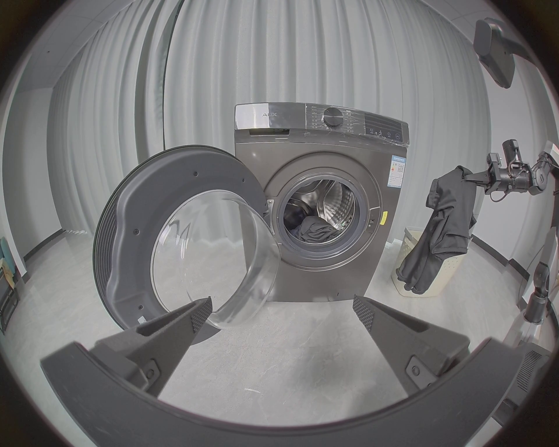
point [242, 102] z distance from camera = 81.8 cm
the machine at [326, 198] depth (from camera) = 79.2 cm
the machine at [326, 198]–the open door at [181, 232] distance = 72.2 cm
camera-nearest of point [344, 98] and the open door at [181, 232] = the open door at [181, 232]
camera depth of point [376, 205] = 50.3 cm
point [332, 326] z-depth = 58.9 cm
